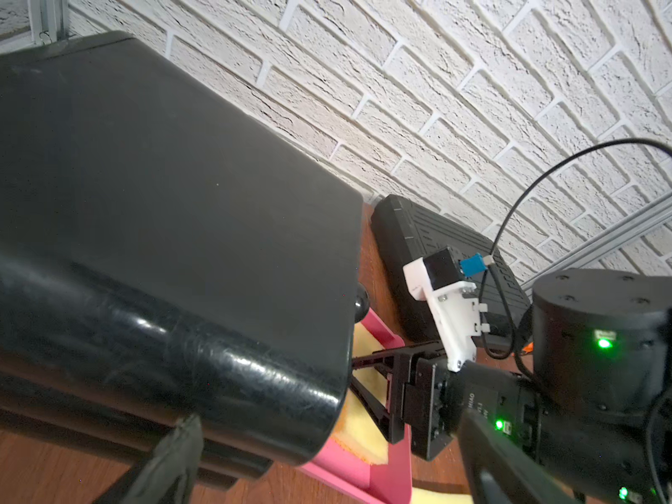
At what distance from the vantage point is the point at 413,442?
216 millimetres

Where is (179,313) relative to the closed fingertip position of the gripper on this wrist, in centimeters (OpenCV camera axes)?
(-5.7, -3.2, 1.0)

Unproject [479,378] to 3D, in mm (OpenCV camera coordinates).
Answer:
(108, 90, 213)

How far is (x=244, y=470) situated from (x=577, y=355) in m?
0.193

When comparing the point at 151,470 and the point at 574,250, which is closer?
the point at 151,470

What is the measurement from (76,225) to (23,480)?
0.612 ft

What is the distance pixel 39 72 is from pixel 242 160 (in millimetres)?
96

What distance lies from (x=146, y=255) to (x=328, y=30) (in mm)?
481

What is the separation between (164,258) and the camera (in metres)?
0.114

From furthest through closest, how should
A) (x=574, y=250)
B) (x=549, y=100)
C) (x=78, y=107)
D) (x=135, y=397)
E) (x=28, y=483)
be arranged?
(x=574, y=250) > (x=549, y=100) > (x=28, y=483) > (x=78, y=107) > (x=135, y=397)

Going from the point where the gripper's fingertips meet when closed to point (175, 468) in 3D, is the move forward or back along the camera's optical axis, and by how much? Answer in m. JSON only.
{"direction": "back", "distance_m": 0.019}

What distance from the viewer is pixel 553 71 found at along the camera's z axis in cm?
49.7

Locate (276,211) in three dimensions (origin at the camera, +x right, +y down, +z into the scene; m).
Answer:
(-0.036, -0.023, 0.172)

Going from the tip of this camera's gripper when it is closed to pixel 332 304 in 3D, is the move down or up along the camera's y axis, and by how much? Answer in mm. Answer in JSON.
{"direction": "up", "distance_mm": 26}

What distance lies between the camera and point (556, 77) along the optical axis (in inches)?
19.78

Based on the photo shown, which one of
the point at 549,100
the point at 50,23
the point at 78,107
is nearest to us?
the point at 78,107

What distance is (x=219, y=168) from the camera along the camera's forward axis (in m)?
0.165

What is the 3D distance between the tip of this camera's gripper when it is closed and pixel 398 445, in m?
0.237

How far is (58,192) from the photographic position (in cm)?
10.6

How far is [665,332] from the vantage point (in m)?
0.142

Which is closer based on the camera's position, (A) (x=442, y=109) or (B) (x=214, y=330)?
(B) (x=214, y=330)

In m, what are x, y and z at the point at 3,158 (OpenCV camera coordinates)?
(-0.121, -0.032, 0.103)

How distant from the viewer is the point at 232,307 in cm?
11.8

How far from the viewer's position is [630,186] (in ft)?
2.134

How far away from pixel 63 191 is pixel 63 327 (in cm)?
5.0

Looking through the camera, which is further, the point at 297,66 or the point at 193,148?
the point at 297,66

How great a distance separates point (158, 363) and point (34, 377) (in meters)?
0.042
